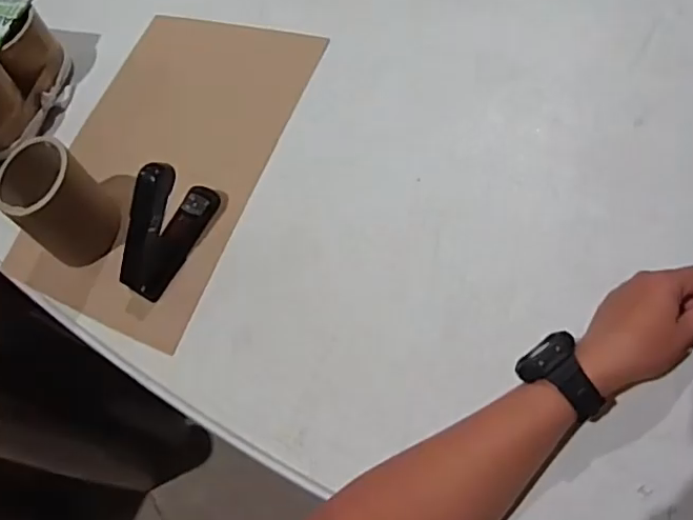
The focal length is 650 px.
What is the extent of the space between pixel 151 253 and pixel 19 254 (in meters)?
0.210

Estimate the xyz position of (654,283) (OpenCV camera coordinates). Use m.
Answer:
(0.222, 0.023, 0.431)

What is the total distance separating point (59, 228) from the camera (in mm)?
569

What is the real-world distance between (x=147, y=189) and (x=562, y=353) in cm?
36.5

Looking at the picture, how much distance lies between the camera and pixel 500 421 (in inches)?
16.71

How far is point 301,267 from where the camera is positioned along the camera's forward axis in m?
0.574

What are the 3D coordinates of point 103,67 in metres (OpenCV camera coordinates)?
(-0.310, -0.233, 0.749)

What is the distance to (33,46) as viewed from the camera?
67.6cm

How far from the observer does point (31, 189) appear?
22.33 inches

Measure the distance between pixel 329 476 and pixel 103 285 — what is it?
11.63 inches

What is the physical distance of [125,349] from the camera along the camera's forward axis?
1.899 feet

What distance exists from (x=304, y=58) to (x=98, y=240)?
291 mm

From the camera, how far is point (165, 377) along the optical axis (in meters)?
0.558

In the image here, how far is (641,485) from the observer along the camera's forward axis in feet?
1.419

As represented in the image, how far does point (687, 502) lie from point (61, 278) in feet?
1.991

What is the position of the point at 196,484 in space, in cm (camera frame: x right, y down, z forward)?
(-31.7, 48.2, 128.9)

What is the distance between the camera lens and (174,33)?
2.456 ft
